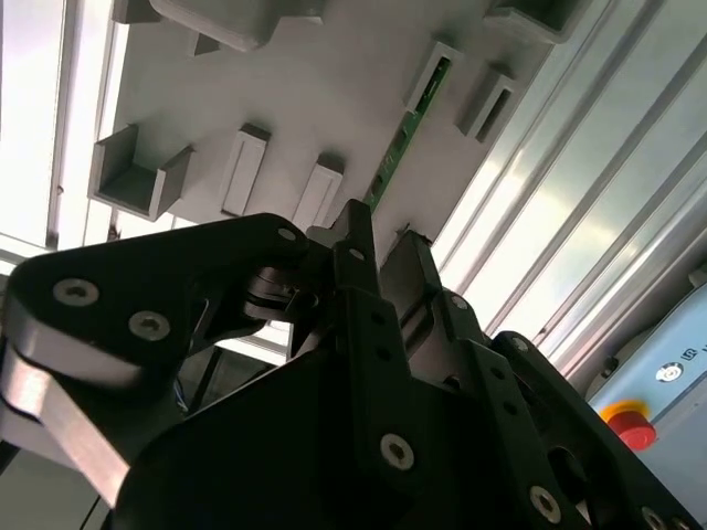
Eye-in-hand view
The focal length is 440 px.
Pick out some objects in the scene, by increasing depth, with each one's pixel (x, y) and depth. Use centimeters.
gray slotted plastic block: [198, 43], 19.9 cm
gray slotted plastic block: [438, 50], 21.0 cm
gray slotted plastic block: [484, 116], 22.4 cm
green circuit board: [404, 134], 24.0 cm
gray slotted plastic block: [250, 146], 24.8 cm
gray slotted plastic block: [116, 181], 24.8 cm
gray slotted plastic block: [326, 177], 25.6 cm
red emergency stop button: [632, 427], 29.8 cm

